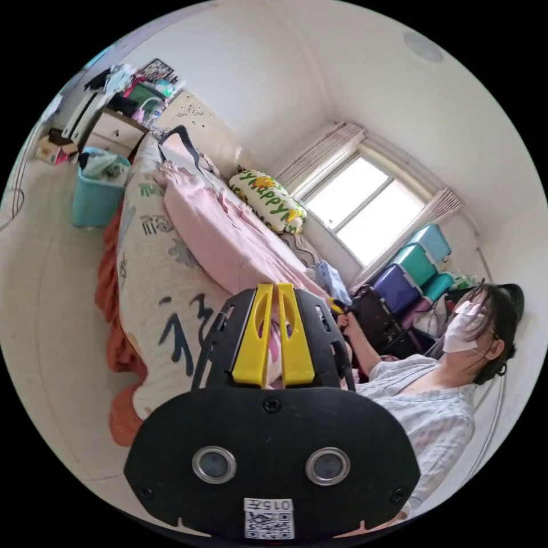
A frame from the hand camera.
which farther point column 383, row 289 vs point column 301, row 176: point column 301, row 176
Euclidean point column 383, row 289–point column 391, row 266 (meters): 0.28
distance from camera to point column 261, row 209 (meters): 1.77
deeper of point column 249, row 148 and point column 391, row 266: point column 249, row 148
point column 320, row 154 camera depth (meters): 2.07
